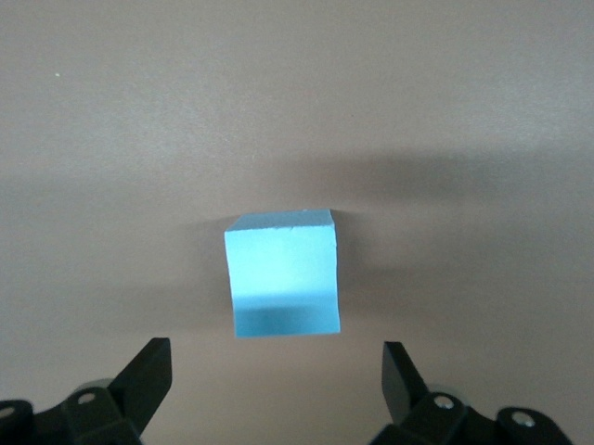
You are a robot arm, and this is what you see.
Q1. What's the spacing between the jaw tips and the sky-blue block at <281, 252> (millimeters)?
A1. 55

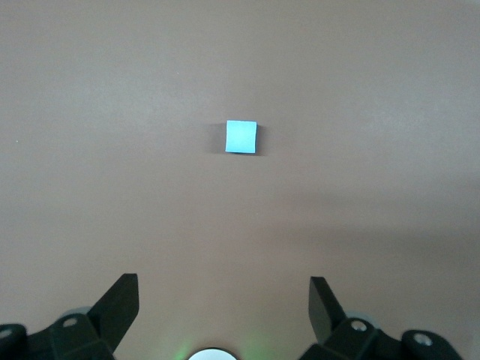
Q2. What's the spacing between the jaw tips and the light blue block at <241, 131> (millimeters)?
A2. 440

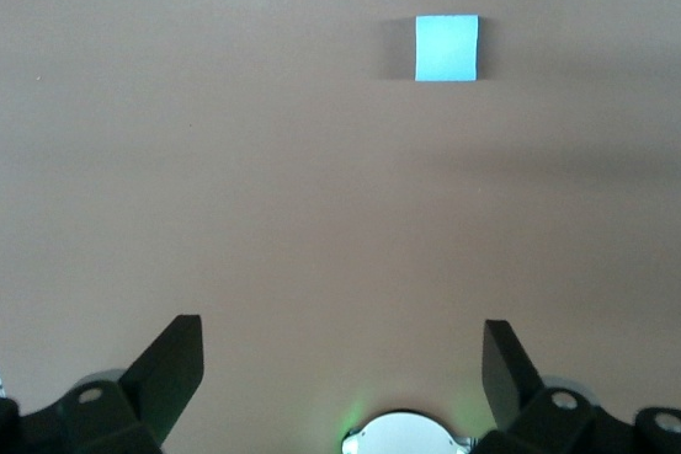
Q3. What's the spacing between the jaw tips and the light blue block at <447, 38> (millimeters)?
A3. 353

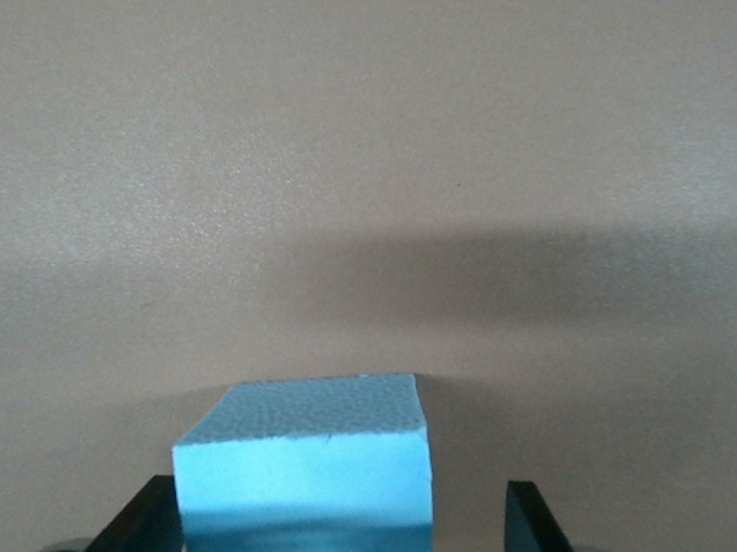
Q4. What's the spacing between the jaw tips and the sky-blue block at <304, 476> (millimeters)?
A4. 48

